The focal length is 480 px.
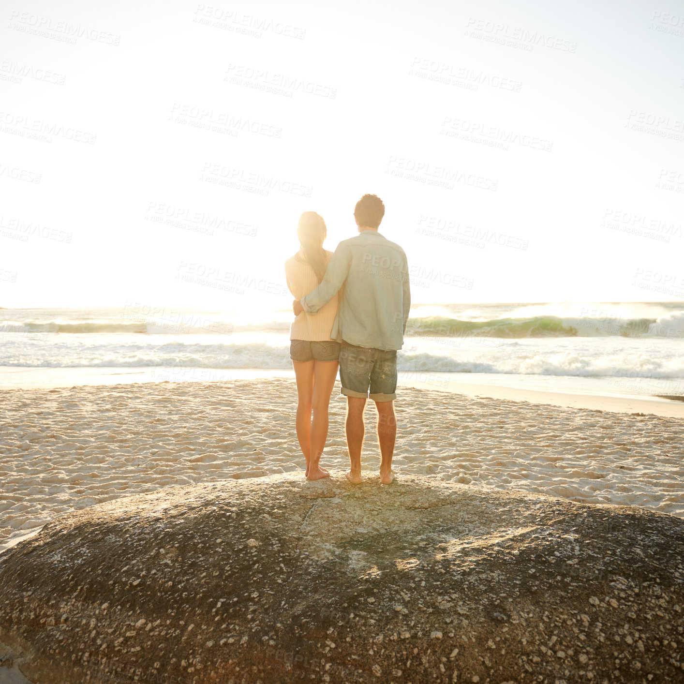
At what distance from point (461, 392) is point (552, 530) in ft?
25.5

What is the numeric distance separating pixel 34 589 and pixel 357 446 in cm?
191

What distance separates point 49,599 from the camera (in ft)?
7.43

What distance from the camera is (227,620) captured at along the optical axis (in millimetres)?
1986

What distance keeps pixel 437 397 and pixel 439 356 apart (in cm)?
651

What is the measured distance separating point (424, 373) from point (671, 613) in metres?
12.1

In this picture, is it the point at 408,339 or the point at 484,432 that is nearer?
the point at 484,432

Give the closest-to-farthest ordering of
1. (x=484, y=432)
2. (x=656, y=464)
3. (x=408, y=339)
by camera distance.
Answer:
(x=656, y=464)
(x=484, y=432)
(x=408, y=339)

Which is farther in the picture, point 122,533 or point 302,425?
point 302,425

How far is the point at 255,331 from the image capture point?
92.1 ft

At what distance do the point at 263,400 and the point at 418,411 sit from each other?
2.65 m

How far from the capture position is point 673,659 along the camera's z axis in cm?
182

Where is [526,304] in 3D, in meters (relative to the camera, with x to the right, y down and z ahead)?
(15.38, -3.09, 40.50)

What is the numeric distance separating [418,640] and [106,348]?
18.4 m

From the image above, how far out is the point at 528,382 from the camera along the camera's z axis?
11.8 m

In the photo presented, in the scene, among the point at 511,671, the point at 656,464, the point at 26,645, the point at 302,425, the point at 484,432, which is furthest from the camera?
the point at 484,432

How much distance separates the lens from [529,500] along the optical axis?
2.87 meters

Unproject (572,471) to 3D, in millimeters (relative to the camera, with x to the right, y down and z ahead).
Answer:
(2378, 1332, 4992)

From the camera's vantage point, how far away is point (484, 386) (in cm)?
1109

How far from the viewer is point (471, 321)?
2758 centimetres

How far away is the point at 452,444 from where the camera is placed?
5984 millimetres

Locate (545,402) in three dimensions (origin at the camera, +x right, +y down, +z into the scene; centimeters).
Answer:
(376, 112, 895)

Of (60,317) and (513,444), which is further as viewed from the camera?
(60,317)
